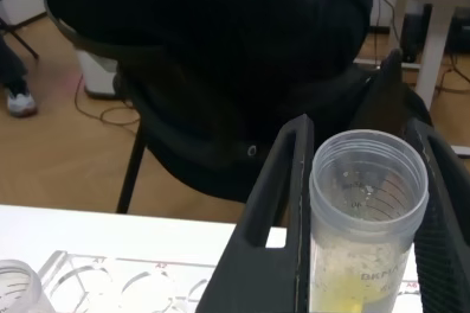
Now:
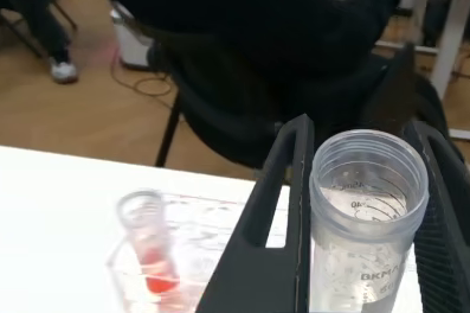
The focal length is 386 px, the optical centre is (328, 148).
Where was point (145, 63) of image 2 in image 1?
[111, 91]
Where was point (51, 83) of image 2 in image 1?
[7, 117]
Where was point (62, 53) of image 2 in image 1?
[19, 85]
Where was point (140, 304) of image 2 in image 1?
out of view
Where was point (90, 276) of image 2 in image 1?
out of view
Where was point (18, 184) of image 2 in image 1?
out of view
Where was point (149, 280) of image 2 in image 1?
out of view
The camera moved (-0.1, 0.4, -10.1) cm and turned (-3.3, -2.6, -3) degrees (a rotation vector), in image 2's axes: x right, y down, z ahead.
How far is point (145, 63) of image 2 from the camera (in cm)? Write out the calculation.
Same point in image 1: (111, 91)
Lens distortion: small
Corrected for the turn = (111, 91) rotated by (3.3, 2.6, 3) degrees = (135, 59)
Disparity in x = 135 − 145 = -10 px
Pixels from centre = 135 − 328 = -193 px
Depth = (focal length × move right − pixels from centre × move ahead) ÷ disparity = (386 × (-0.1) − (-193) × (-10.1)) ÷ (-10) = (-38.6 − 1949.3) ÷ (-10) = -1987.9 ÷ (-10) = 198.8 cm
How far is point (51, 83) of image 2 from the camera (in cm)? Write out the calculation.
Same point in image 1: (7, 117)
Lens distortion: too large to triangulate
Estimated depth ≈ 187.8 cm
